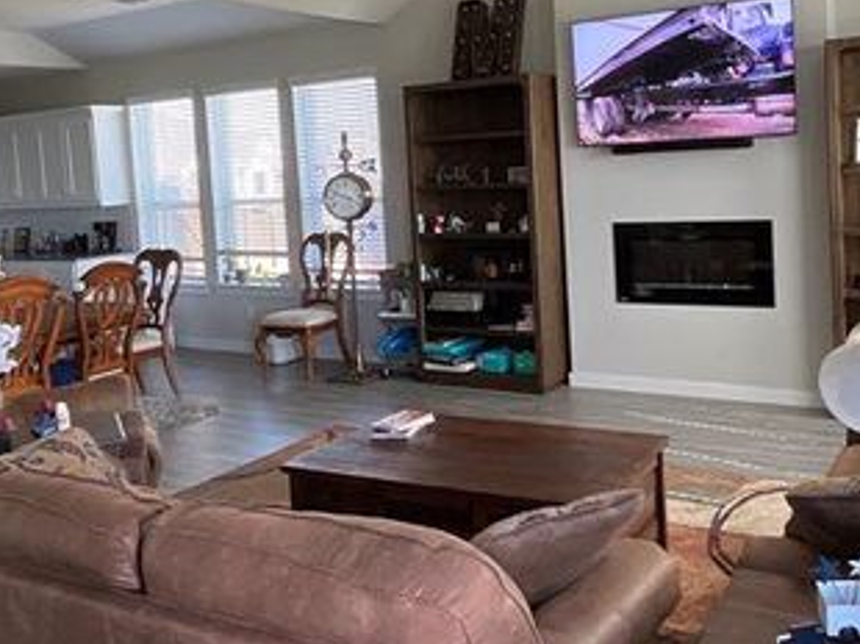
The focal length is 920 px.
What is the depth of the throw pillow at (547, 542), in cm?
181.2
